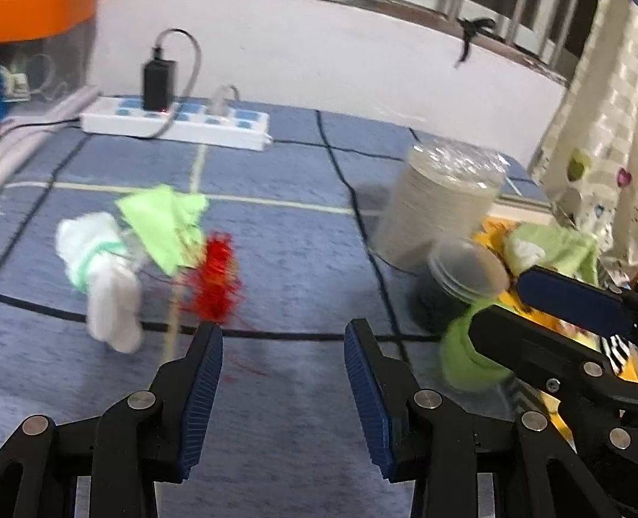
| closer to camera (the green cloth located at column 162, row 221 vs the blue tabletop located at column 282, row 486) | blue tabletop |
| the red tassel located at column 216, row 277 or the surface at column 542, row 293 in front | surface at column 542, row 293 |
| 3D distance between the green cloth located at column 162, row 221 and the blue tabletop located at column 282, row 486 (metres) | 0.225 |
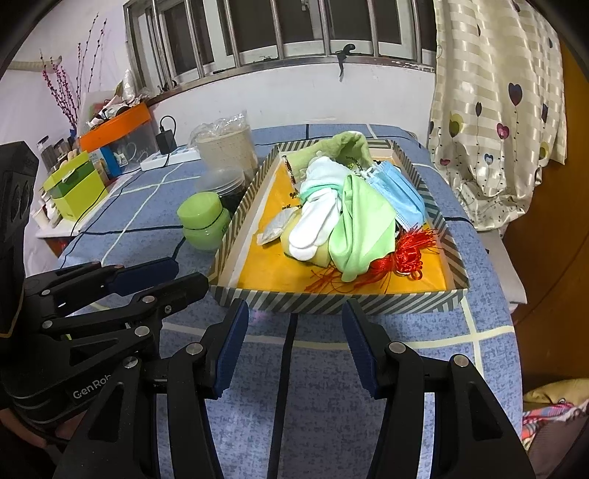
| closer to camera (the rolled green towel located at column 342, row 147 vs the light green cloth located at column 363, row 228) | light green cloth |
| the blue face mask located at column 399, row 192 or the white sock located at column 313, row 225 in front | white sock |
| 3D distance between the striped tray located at column 331, row 304 and the white sock located at column 313, row 225 (metres) | 0.067 |
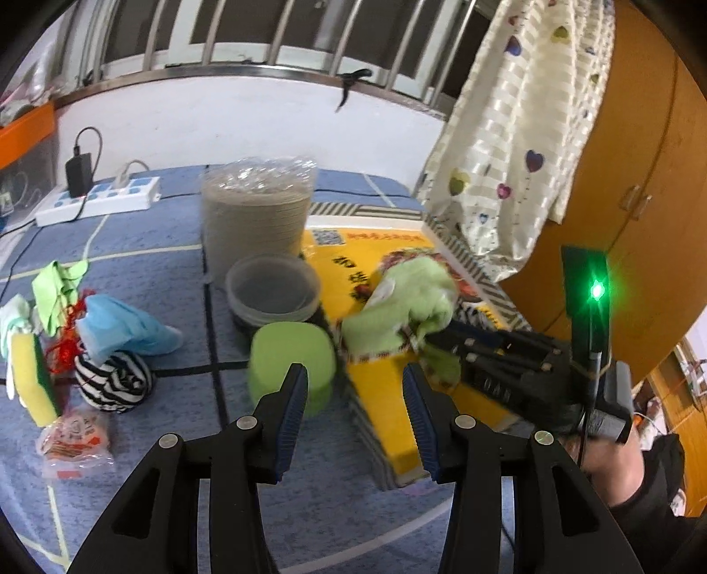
| closer to camera (the blue cloth located at column 124, row 327 vs the tray located at column 389, row 398) | blue cloth |
| the curtain located at column 522, row 133 or the green cloth located at column 402, row 305 in front | green cloth |
| 3D distance between the blue cloth located at column 124, row 327 and the green cloth located at column 402, row 305 (metres) | 0.201 |
